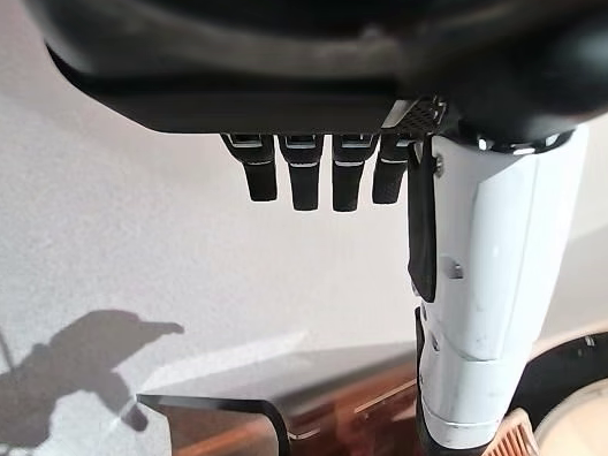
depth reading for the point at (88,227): 24.3 inches.
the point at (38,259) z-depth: 22.6 inches.
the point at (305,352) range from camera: 30.5 inches.
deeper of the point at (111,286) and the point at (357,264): The point at (357,264).
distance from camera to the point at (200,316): 26.7 inches.
